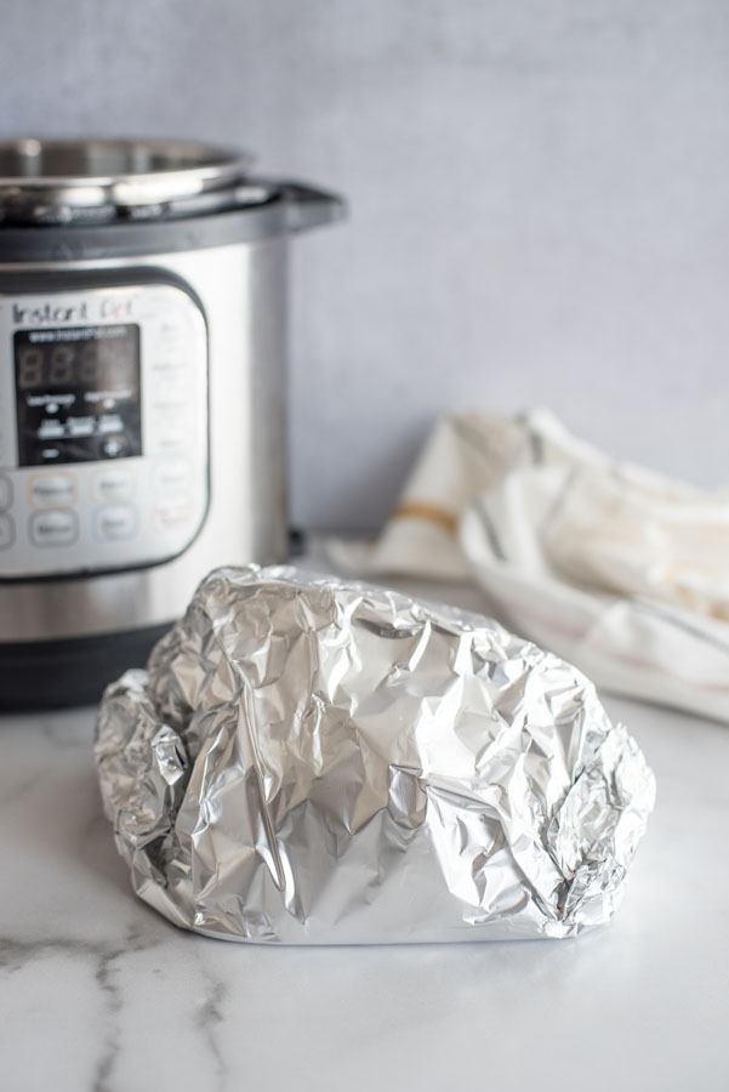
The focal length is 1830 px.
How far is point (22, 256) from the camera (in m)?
0.817
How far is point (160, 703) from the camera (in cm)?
79.8
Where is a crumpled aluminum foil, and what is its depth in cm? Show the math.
Position in the image: (363, 769)
Edges: (101, 731), (644, 818)
Size in pixels = √((644 − 101)² + (818 − 731)²) = 550 px
Actual size ≈ 22.3 cm
Distance from the camera = focal length × actual size / size in pixels = 1830 × 22.3 / 550 = 74.2 cm
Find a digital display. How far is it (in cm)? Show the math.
Position in the image: (78, 394)
Edges: (61, 462), (94, 326)
Size in pixels = √((94 − 61)² + (462 − 326)²) = 140 px
Actual size ≈ 6.4 cm
Distance from the camera = focal length × actual size / size in pixels = 1830 × 6.4 / 140 = 83.7 cm
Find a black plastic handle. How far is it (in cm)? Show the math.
Position in the image: (309, 206)
Edges: (283, 199), (346, 214)
Size in pixels = √((346 − 283)² + (214 − 199)²) = 65 px
Actual size ≈ 3.3 cm
Distance from the camera = focal length × actual size / size in pixels = 1830 × 3.3 / 65 = 92.9 cm
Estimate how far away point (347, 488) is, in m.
1.152
